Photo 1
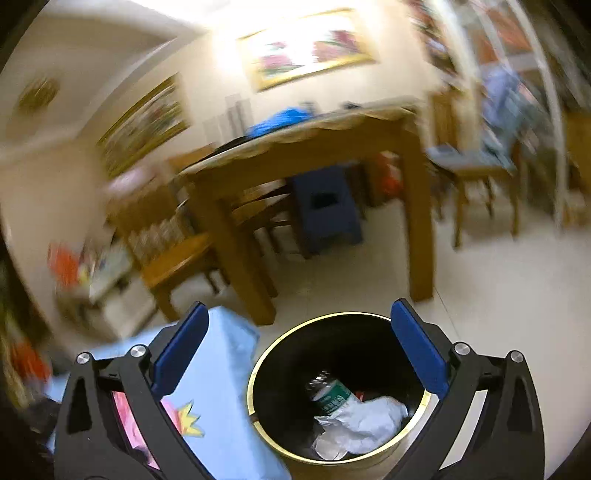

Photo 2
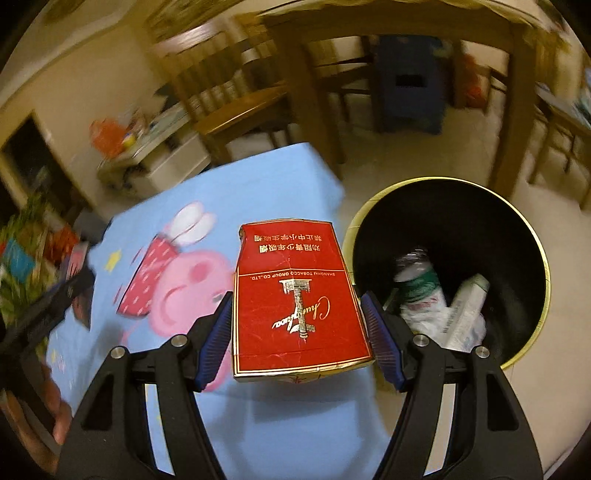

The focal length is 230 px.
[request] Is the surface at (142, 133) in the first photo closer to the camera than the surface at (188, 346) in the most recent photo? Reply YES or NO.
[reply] NO
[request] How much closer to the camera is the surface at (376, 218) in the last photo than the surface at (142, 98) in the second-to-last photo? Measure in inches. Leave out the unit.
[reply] 66.0
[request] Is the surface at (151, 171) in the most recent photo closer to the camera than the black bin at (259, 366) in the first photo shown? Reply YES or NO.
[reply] NO
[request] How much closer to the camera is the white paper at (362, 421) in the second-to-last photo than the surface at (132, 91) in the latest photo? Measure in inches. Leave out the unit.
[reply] 76.0
